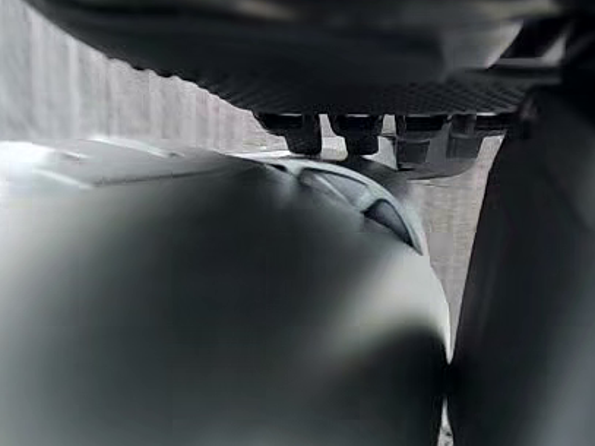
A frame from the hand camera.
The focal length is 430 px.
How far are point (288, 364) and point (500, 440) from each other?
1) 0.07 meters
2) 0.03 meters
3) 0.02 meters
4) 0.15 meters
2)
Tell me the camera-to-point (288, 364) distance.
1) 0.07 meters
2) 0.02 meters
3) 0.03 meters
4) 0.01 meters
1)
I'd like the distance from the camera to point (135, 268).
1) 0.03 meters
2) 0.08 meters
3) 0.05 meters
2)
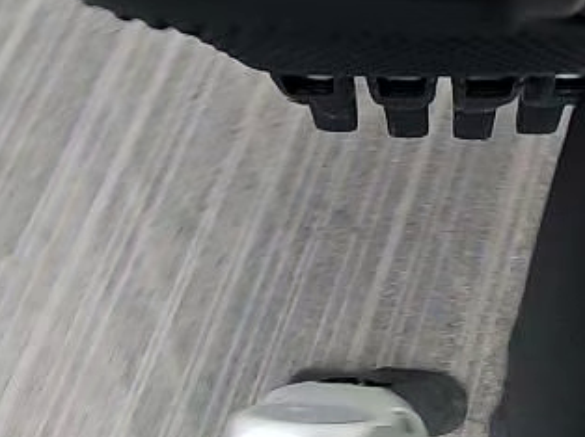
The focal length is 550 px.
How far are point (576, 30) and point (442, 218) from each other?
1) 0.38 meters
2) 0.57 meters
2)
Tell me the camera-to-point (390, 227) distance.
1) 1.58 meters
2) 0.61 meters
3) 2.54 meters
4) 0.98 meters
2)
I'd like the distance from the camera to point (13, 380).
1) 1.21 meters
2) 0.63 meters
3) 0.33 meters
2)
